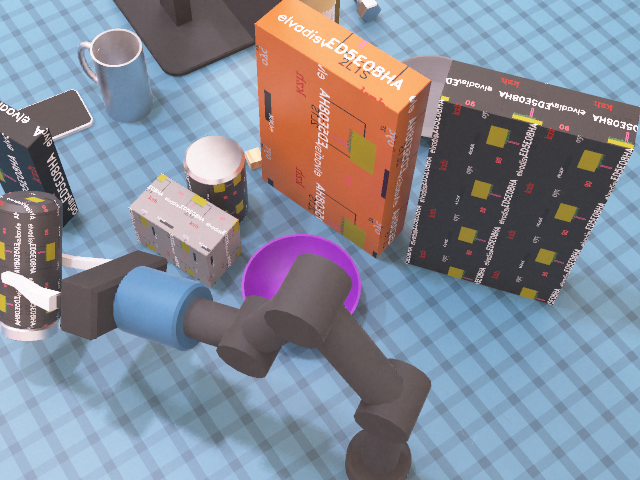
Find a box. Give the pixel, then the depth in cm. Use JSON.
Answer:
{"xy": [337, 123], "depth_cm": 99.3}

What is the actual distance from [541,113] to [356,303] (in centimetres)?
32.4

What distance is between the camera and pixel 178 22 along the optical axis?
4.369 feet

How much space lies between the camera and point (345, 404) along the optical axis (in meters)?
1.05

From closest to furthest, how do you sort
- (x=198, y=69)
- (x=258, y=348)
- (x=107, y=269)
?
(x=258, y=348)
(x=107, y=269)
(x=198, y=69)

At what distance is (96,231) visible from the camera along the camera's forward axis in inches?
45.71

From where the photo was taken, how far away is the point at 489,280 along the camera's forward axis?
111.9 centimetres

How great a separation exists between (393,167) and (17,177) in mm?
459

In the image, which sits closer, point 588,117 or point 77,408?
point 588,117

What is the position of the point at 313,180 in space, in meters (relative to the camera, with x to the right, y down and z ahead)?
(-0.008, -0.073, 1.118)

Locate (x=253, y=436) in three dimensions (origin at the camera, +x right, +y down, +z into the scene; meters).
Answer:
(-0.075, 0.221, 1.025)

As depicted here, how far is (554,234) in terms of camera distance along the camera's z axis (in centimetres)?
100.1

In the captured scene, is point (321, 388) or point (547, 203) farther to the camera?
point (321, 388)

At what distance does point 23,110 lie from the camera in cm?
125.0

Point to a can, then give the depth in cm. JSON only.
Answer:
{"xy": [218, 173], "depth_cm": 107.8}

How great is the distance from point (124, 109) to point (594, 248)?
64.5 centimetres

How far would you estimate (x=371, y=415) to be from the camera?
0.82 m

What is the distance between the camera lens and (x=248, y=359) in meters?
0.84

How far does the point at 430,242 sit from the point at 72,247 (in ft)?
1.47
